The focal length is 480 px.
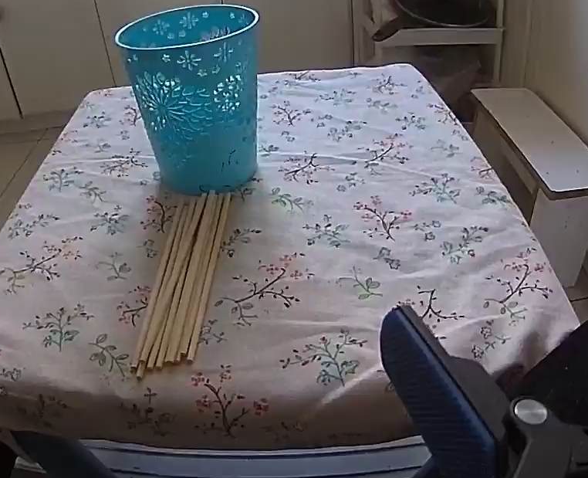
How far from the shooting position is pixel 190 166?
1.432 ft

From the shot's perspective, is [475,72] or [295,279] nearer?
[295,279]

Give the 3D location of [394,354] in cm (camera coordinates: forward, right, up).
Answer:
(11.4, 2.6, -2.9)

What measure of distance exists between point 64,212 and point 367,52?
41.16 inches

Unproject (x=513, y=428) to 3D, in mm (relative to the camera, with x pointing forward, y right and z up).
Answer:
(76, 42, -35)

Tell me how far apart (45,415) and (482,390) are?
0.310 metres

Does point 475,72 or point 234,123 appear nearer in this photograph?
point 234,123

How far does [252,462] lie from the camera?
681mm

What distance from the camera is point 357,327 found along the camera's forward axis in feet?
1.103

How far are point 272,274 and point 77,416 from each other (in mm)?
184

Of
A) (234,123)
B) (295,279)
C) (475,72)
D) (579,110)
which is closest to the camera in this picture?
(295,279)

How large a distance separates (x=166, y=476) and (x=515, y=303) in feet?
1.868

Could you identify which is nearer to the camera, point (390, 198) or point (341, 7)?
point (390, 198)

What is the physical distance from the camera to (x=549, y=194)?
2.419 feet

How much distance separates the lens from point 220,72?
377 mm

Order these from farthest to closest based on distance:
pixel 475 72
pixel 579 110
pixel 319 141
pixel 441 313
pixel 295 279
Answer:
pixel 475 72 > pixel 579 110 > pixel 319 141 > pixel 295 279 > pixel 441 313

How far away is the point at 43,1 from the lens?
1143 millimetres

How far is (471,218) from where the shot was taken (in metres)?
0.417

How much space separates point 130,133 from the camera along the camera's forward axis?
559 mm

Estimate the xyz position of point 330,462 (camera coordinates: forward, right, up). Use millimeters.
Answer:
(683, 72, -346)

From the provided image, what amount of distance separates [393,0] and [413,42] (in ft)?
0.553

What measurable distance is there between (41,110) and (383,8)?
1.151 m

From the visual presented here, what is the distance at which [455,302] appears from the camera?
0.345 meters
